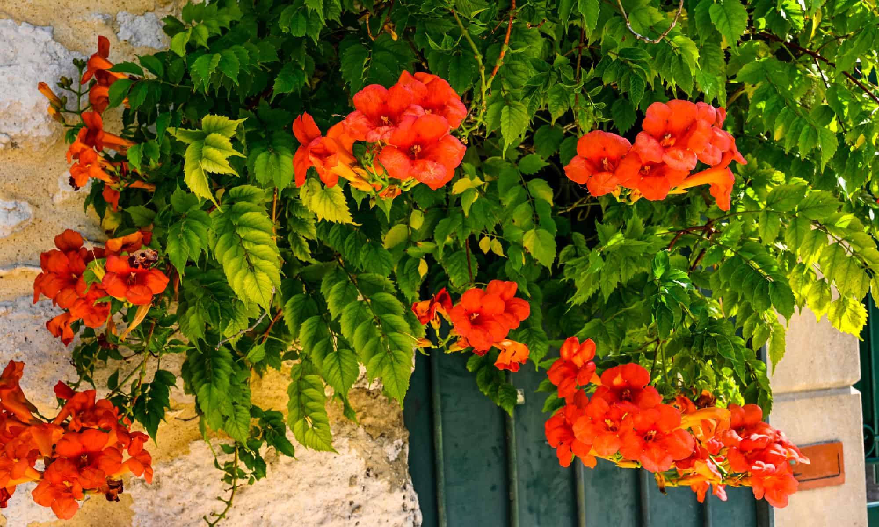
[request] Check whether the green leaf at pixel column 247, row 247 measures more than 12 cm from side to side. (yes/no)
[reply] No.
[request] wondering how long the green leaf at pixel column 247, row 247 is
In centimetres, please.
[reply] At its longest, the green leaf at pixel column 247, row 247 measures roughly 11.9 cm.
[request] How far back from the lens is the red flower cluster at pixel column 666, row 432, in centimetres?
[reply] The depth of the red flower cluster at pixel column 666, row 432 is 115.7 cm.
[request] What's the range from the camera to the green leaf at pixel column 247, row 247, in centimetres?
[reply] The green leaf at pixel column 247, row 247 sits 109.4 cm from the camera.
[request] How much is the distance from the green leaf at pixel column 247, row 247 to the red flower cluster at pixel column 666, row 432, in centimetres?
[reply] The green leaf at pixel column 247, row 247 and the red flower cluster at pixel column 666, row 432 are 45.6 cm apart.
